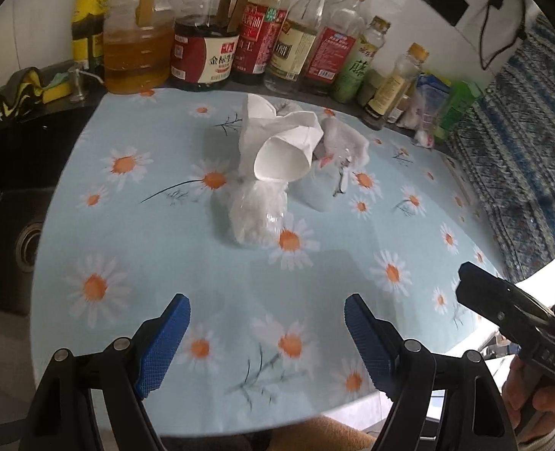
What depth does the camera see the surface at (256, 49) at? Report lengths in centimeters. Just the number.
=> 29.3
Could you estimate how far the surface at (448, 158) is from the camera? Report lengths in centimeters. Just the number.
=> 49.8
What is the distance between the camera and the surface at (340, 398)? Report lengths in centimeters. Just the number.
=> 16.6
